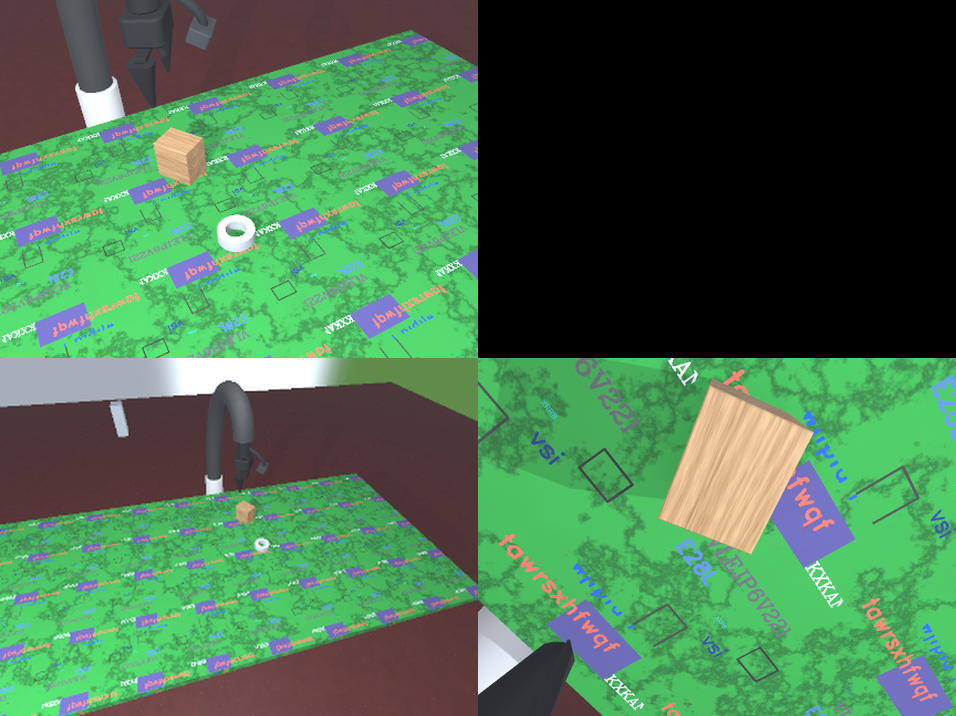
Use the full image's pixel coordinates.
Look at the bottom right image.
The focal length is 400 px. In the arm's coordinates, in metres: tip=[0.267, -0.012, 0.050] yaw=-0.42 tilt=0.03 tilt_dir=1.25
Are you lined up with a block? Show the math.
Block: at (734, 467)
Spot straight below the gripper: (742, 503)
Gap right in the image ~ -0.004 m
Gap up in the image ~ 0.017 m
Image right, in the arm's axes = (cos(yaw), sin(yaw)) = (cos(-0.42), sin(-0.42)) = (0.913, -0.408)
Image up, in the arm's axes = (-sin(yaw), cos(yaw)) = (0.408, 0.913)
Move = gap right * image right + gap up * image up = -0.004 * (0.913, -0.408) + 0.017 * (0.408, 0.913) = (0.003, 0.017) m
Target = tip + move = (0.267, -0.012) + (0.003, 0.017) = (0.270, 0.005) m
Length of the move = sqrt(0.003**2 + 0.017**2) = 0.017 m
Lined up (within 0.02 m)? 0.017 < 0.02, so yes
